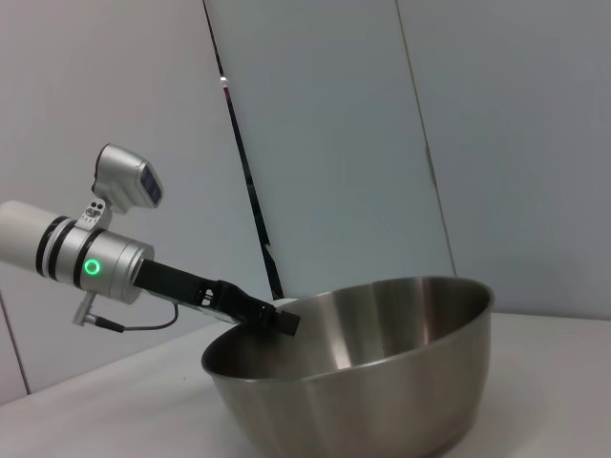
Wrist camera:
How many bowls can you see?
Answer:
There is one bowl.
How far into the scene is the bowl near (363,390), counting from the camera?
Answer:
~34.6 centimeters
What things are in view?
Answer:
A metal bowl, a robot arm with a gripper and camera, a white surface and pale wall panels.
Determine whether point (362,185) is positioned at a distance of less than 100 centimeters from the camera. True or false?
Answer:
True
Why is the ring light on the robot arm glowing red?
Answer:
The ring light on the arm is actually glowing green, not red.
